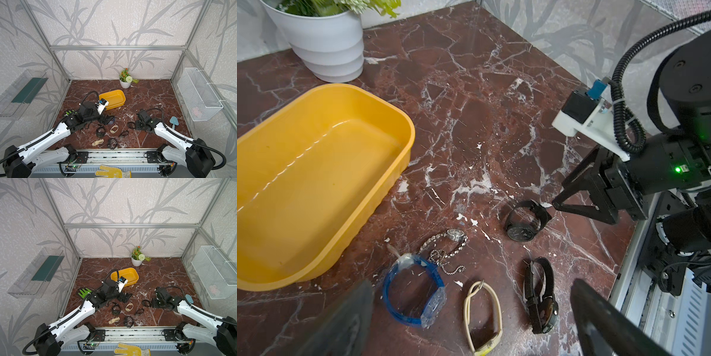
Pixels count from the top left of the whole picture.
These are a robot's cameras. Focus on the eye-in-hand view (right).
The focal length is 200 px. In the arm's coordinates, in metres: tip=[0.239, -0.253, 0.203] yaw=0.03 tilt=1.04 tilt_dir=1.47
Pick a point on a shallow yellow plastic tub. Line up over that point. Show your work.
Shallow yellow plastic tub: at (313, 184)
Where the gripper would land: (444, 301)
Error right in the picture: about -0.191 m
Error up in the picture: about 0.133 m
Picture right, in the arm's axes = (cos(yaw), sin(yaw)) = (cos(0.03), sin(0.03)) = (1.000, 0.030)
Picture up, in the arm's axes = (-sin(yaw), cos(yaw)) = (-0.030, 1.000)
Move = error right * picture right + error up * picture up = -0.191 * (1.000, 0.030) + 0.133 * (-0.030, 1.000) = (-0.195, 0.127) m
New position = tip + move = (0.239, -0.253) + (-0.195, 0.127) = (0.044, -0.126) m
Length of the move = sqrt((-0.195)^2 + 0.127^2) = 0.233 m
Lined up already (within 0.02 m)? 0.233 >= 0.02, so no
